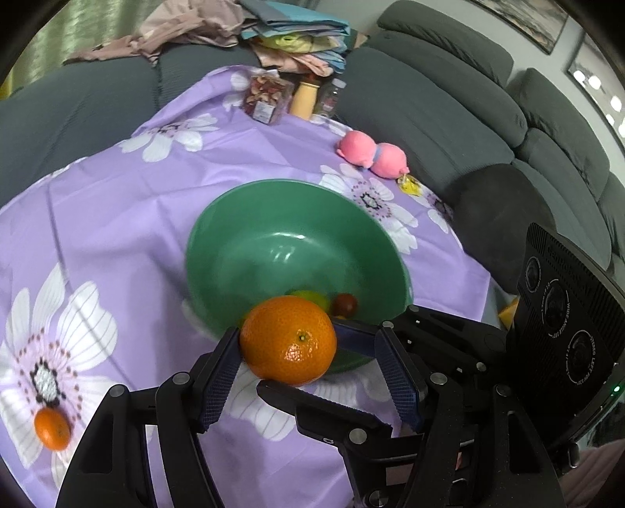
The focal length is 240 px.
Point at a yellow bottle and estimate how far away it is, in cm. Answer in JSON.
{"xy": [305, 98], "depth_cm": 56.8}
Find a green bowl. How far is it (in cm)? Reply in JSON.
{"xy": [234, 250], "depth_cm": 25.8}
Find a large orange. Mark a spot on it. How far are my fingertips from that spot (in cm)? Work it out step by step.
Where the fingertips would meet: at (311, 330), depth ~ 13.1 cm
Large orange: at (288, 339), depth ~ 9.8 cm
Forward = object depth - fingertip depth = 9.8 - 13.1 = -3.3 cm
Right of the fingertips ~ -1.0 cm
Down from the fingertips ~ -0.5 cm
Total distance = sqrt(forward**2 + right**2 + down**2) = sqrt((-3.3)**2 + (-1.0)**2 + (-0.5)**2) = 3.5 cm
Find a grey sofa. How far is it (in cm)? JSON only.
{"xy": [449, 98], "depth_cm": 55.0}
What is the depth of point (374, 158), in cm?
51.5
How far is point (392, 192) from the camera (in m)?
0.54
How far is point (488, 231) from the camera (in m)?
0.50
